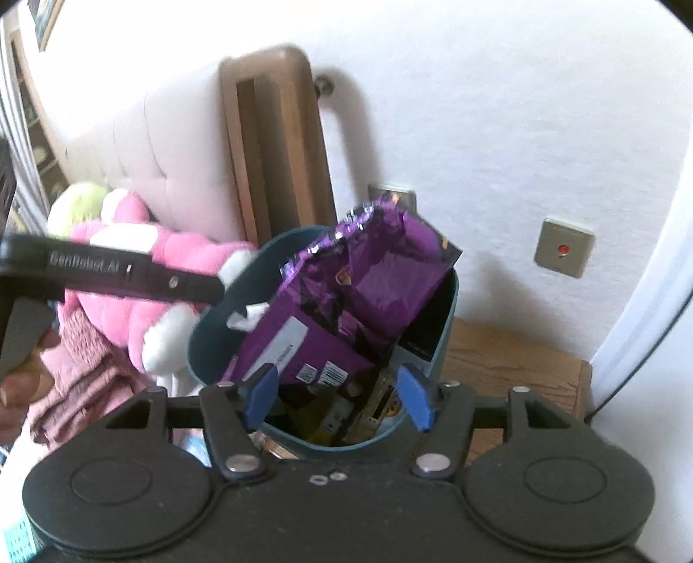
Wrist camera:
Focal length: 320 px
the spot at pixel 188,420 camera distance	8.2 cm.
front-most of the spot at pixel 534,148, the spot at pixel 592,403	The spot at pixel 534,148.
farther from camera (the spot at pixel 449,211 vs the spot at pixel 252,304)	The spot at pixel 449,211.
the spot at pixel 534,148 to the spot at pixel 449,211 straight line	17.2 cm.
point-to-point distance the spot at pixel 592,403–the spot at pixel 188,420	66.4 cm.
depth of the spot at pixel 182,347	43.8 cm.
